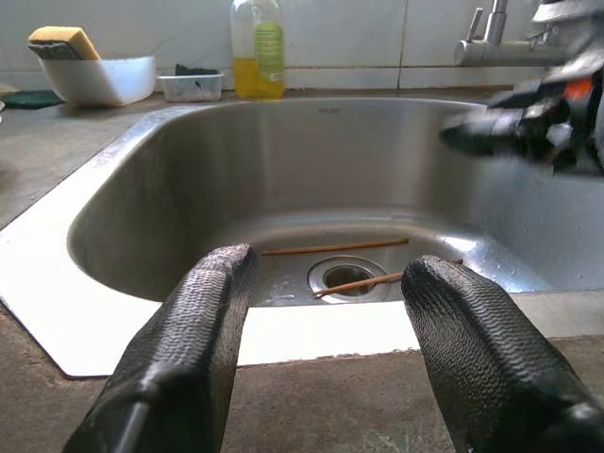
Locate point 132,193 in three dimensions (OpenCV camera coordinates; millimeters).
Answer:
(-132, -26, 297)

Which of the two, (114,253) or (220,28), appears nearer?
(114,253)

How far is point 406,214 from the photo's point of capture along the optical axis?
59.5 cm

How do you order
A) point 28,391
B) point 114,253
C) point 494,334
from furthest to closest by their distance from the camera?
point 114,253 > point 28,391 > point 494,334

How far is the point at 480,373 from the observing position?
0.065 meters

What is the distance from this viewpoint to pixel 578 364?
0.108 meters

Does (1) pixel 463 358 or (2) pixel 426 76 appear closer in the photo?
(1) pixel 463 358

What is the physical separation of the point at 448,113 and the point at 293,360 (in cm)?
49.9

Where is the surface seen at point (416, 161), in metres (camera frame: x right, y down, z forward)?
(0.167, -0.095, 0.559)

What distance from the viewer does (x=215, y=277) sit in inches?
3.17

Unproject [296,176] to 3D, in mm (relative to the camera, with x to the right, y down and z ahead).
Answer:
(-9, -75, 576)

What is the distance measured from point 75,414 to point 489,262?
50.3 centimetres

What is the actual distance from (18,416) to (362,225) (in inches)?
20.86

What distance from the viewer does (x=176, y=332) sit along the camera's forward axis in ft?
0.208

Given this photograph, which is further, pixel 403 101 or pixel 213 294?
pixel 403 101

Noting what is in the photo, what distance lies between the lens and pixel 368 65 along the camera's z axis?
580mm

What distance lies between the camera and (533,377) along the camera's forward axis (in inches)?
2.25

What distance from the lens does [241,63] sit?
50.8 cm

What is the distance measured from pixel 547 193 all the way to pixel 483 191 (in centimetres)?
9.4

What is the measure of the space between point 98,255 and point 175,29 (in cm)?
43.6

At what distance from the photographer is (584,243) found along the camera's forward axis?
38.0cm

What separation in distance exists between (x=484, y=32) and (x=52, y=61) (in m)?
0.520

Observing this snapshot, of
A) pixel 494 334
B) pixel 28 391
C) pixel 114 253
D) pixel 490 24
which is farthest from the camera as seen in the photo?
pixel 490 24
